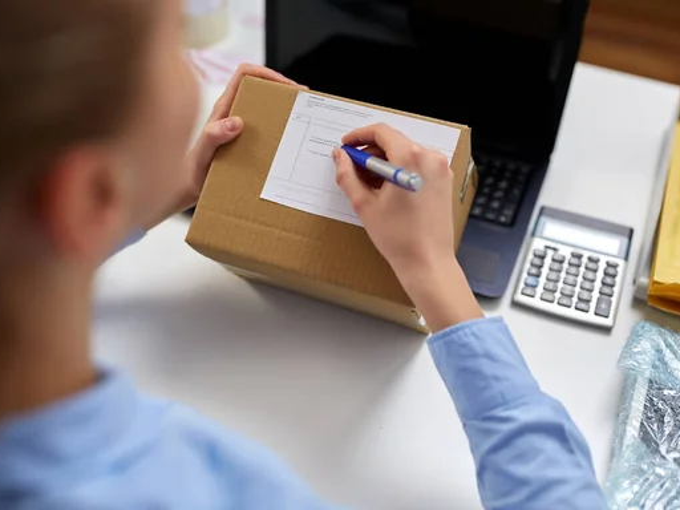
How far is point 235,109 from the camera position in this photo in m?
0.68

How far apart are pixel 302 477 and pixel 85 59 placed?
0.40m

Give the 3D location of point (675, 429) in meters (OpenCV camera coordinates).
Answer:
(0.28, 0.15, 0.62)

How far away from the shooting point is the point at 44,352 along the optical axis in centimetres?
38

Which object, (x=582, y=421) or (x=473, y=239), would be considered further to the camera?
(x=473, y=239)

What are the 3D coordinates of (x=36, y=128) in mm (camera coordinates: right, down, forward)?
(-126, -53, 315)

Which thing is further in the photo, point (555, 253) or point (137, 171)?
point (555, 253)

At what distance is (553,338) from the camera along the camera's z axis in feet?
2.35

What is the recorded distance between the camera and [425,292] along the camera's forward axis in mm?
605

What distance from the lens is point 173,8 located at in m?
0.40

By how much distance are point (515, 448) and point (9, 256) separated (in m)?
0.37

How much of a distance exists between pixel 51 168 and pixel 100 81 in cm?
4

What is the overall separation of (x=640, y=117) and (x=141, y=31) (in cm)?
77

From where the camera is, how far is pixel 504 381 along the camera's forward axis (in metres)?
0.57

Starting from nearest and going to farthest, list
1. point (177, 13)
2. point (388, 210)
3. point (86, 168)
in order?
point (86, 168), point (177, 13), point (388, 210)

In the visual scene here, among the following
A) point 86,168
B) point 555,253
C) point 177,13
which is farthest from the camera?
point 555,253

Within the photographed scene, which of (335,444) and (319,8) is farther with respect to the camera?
(319,8)

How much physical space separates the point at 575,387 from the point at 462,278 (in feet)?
0.52

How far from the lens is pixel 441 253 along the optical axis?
2.04ft

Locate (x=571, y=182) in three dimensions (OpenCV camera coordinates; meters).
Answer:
(0.27, -0.08, 0.87)

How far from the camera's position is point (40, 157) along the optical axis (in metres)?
0.32

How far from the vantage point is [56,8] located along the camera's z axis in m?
0.31

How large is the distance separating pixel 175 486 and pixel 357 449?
0.24 metres
